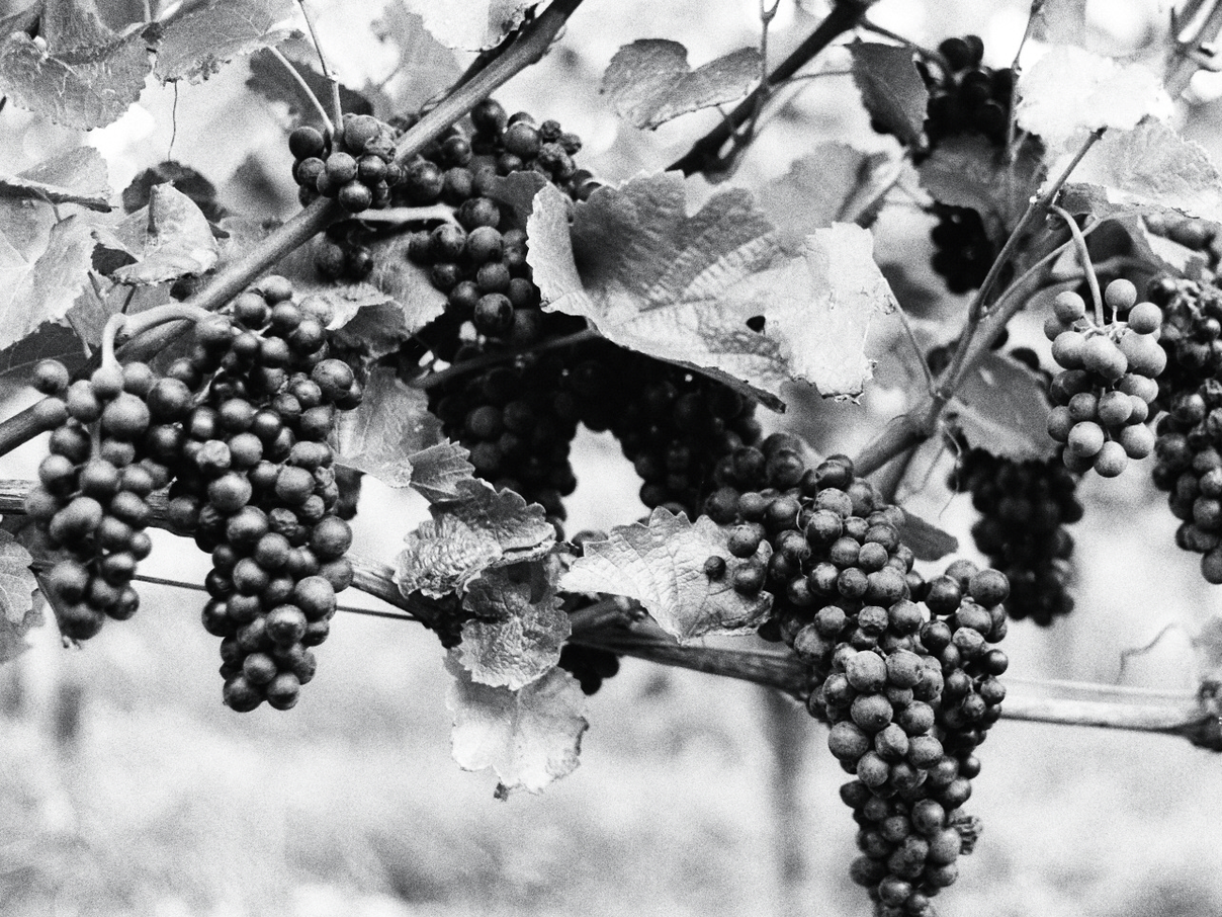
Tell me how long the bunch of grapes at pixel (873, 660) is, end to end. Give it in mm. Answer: 165 mm
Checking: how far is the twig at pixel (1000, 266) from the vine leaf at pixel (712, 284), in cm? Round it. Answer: 10 cm
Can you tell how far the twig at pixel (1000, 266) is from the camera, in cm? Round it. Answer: 70 cm
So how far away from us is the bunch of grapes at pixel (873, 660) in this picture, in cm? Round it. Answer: 66 cm
